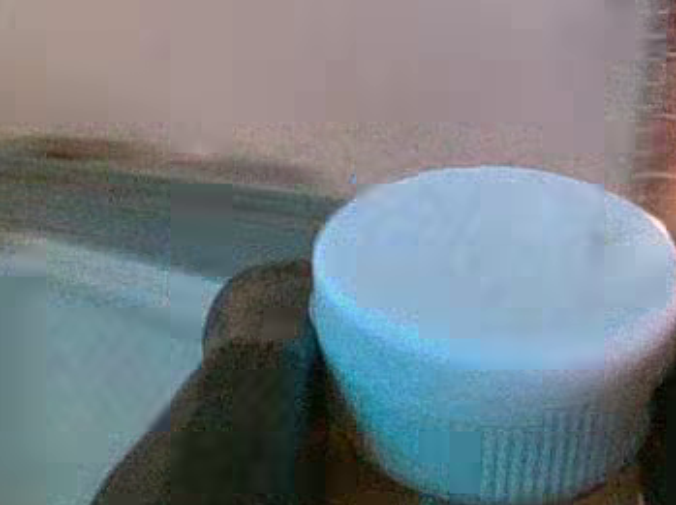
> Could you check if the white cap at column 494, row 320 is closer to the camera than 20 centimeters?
Yep
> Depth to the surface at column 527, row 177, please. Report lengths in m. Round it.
0.09 meters
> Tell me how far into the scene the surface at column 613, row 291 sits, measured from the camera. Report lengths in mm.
69 millimeters
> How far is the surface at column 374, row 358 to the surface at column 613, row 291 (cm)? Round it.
2 centimeters
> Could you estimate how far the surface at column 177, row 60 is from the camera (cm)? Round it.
89 centimeters
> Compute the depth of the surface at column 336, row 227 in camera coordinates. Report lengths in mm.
85 millimeters
